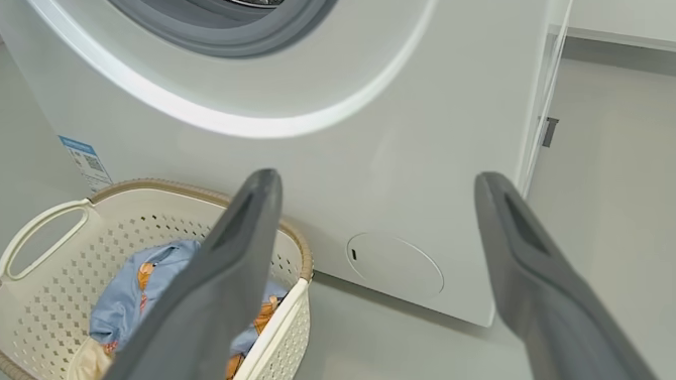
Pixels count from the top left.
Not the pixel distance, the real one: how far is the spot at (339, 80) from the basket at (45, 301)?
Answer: 37.2 centimeters
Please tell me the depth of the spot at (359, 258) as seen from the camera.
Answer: 52.5 centimeters
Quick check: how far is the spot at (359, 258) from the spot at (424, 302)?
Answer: 8.3 centimeters
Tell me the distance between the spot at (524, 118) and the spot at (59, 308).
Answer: 48.4 centimeters
